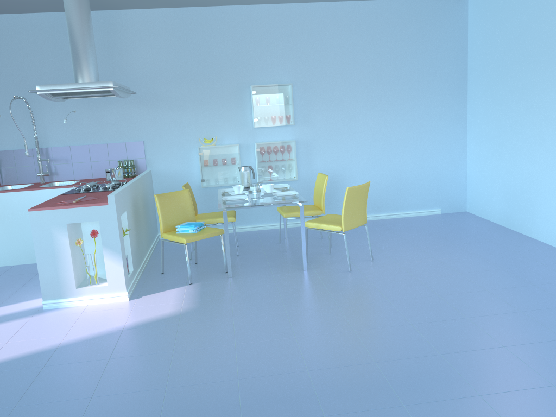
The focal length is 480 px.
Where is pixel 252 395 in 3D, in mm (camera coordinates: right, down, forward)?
(-118, 874, 2256)

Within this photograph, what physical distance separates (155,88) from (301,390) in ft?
13.0

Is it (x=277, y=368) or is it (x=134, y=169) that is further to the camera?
(x=134, y=169)

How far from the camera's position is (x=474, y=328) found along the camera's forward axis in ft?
9.13

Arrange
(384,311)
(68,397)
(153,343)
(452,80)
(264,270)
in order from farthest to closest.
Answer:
(452,80)
(264,270)
(384,311)
(153,343)
(68,397)

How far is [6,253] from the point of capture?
15.7 feet

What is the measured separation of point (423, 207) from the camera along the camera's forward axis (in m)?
5.87

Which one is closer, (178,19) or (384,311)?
(384,311)

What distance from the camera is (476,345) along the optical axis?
2.59m

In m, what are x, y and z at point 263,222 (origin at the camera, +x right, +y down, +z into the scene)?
(-0.18, 0.17, 5.65)

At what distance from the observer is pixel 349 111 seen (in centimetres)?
555

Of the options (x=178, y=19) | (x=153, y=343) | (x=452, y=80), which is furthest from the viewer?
(x=452, y=80)

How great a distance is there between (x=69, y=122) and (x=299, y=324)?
11.9 ft

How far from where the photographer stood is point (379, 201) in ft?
19.0

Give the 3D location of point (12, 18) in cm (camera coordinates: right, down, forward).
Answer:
(-274, -196, 496)

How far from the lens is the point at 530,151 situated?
4.52 m

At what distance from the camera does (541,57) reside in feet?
13.9

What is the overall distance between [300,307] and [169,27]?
349cm

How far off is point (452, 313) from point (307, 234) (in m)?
1.49

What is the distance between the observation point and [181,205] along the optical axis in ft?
13.9

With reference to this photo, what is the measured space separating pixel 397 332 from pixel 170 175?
3425 millimetres

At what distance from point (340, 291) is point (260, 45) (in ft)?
10.0

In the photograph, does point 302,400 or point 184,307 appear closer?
point 302,400
